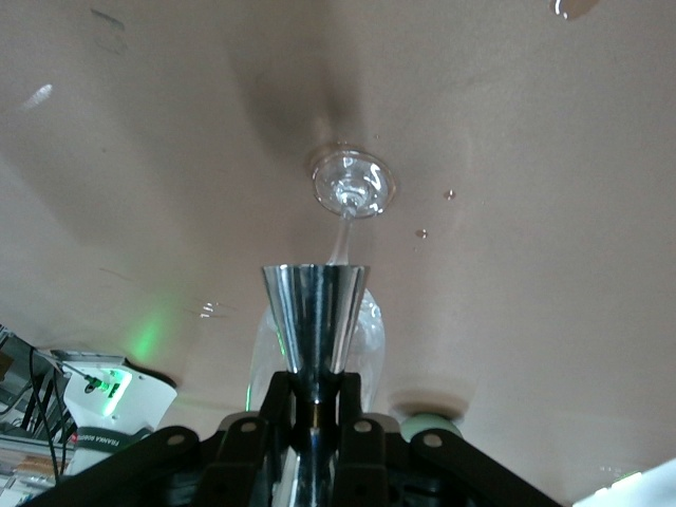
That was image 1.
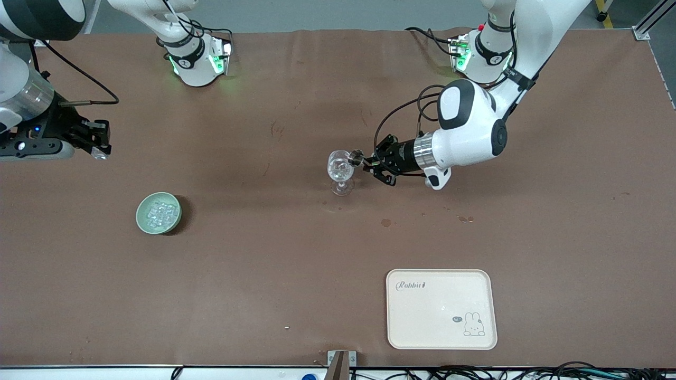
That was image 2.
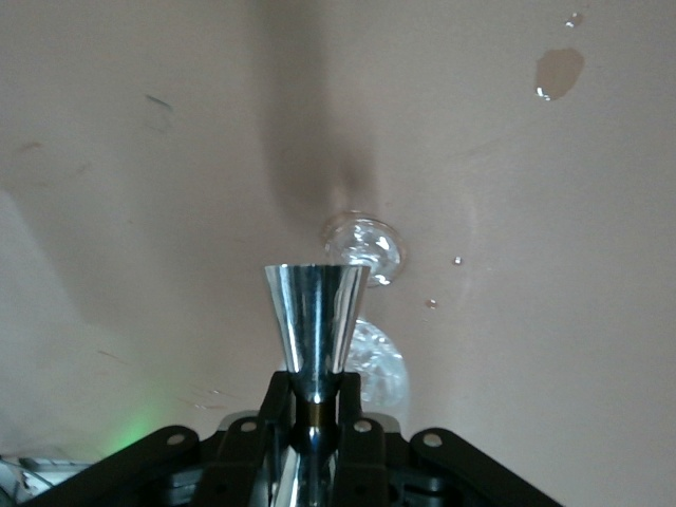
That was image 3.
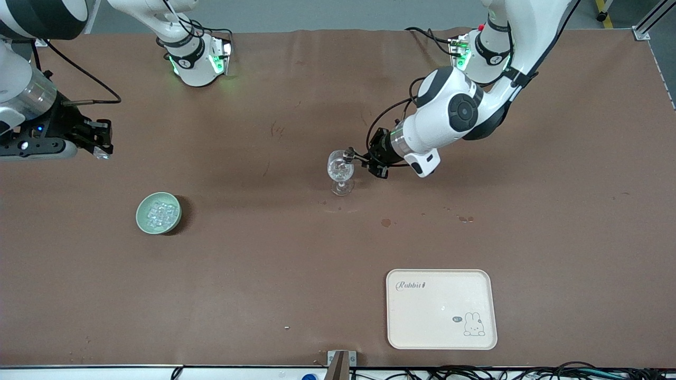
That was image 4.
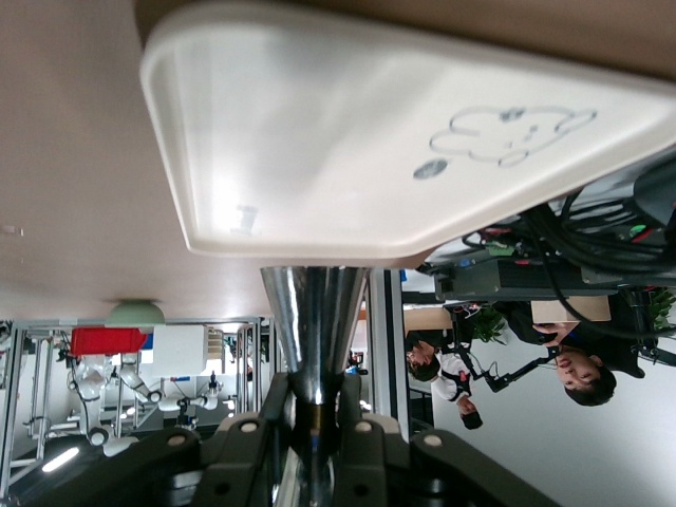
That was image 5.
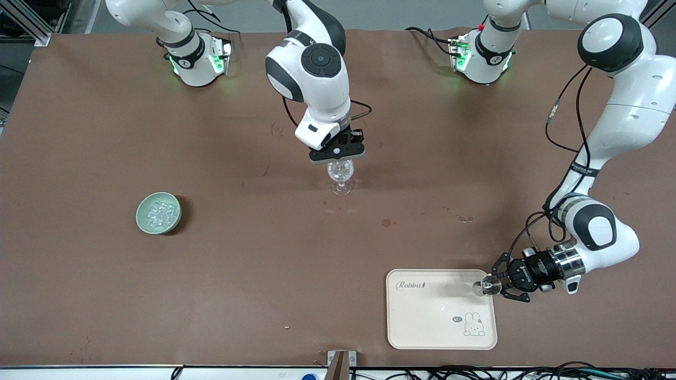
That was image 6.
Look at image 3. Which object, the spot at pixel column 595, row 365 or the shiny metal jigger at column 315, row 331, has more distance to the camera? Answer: I'd go with the spot at pixel column 595, row 365.
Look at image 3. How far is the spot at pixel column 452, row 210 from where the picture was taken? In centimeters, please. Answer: The spot at pixel column 452, row 210 sits about 31.7 cm away.
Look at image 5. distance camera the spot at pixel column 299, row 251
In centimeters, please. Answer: That's 41.7 cm.
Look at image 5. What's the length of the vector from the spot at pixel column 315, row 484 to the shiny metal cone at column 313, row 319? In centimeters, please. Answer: The distance is about 5.6 cm.
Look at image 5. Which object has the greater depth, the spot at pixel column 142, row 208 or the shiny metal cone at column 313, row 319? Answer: It would be the spot at pixel column 142, row 208.
